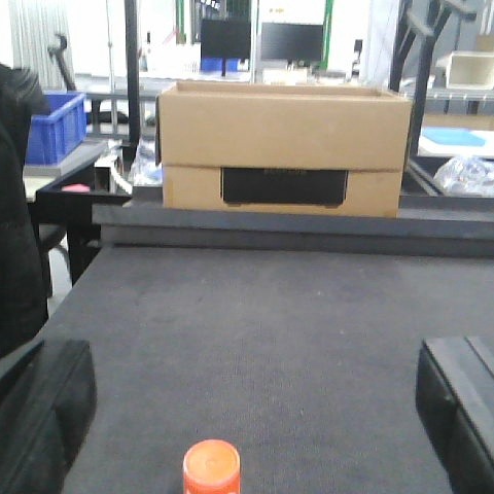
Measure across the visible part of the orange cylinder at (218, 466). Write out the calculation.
Real span ≈ 4.3 cm
Edges: (183, 466), (239, 466)
Apparent span = 239 - 183 = 56 px
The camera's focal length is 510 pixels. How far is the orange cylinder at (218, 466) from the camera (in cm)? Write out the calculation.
Distance = focal length · real span / apparent span = 510 · 4.3 / 56 = 39.2 cm
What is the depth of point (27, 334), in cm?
109.1
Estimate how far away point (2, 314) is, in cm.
104.8
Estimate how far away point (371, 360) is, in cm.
65.7
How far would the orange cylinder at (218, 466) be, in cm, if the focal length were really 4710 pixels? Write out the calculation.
Distance = focal length · real span / apparent span = 4710 · 4.3 / 56 = 361.7 cm
